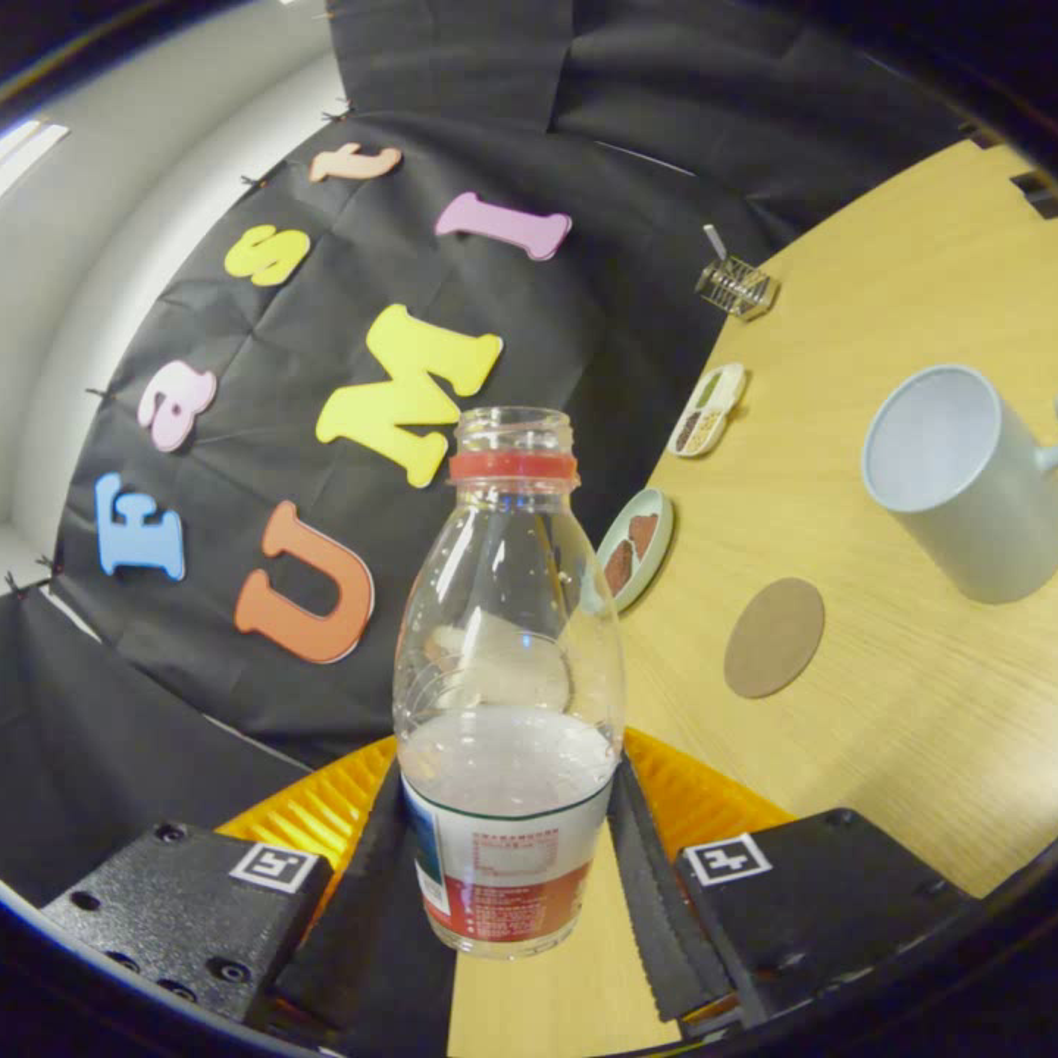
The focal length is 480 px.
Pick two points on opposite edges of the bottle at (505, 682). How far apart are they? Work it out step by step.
Actual span ≈ 5.3 cm
Edges: (393, 682), (622, 682)
Apparent span = 622 - 393 = 229 px
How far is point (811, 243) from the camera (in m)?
0.491
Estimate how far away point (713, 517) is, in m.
0.491
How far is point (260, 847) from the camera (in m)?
0.067
